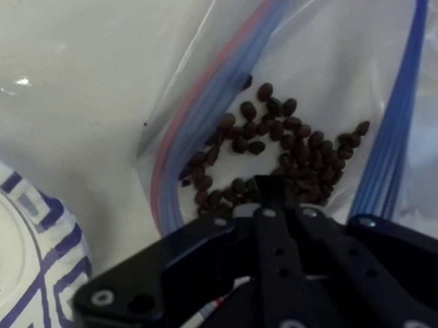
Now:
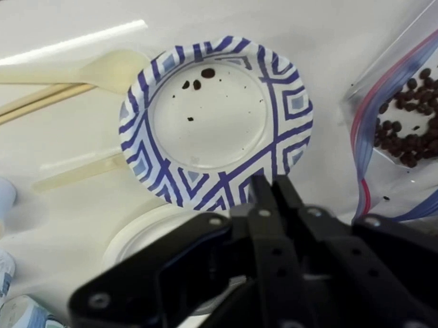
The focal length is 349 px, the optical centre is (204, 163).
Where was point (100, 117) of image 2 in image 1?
out of view
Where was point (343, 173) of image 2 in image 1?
hidden
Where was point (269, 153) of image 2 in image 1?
[38, 293]
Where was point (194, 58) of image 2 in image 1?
out of view
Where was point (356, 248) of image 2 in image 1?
on the gripper
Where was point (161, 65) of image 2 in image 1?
out of view
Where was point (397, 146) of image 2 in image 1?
hidden
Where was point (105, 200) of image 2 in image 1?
out of view
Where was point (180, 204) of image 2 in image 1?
out of view
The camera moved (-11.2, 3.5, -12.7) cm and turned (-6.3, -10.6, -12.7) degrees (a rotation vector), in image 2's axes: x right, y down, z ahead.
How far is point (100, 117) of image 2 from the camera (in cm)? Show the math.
Match in image 1: out of view, so can't triangulate
Estimated depth ~ 29.2 cm
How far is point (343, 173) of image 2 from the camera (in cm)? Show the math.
Match in image 1: hidden, so can't triangulate
Estimated depth ~ 34.9 cm
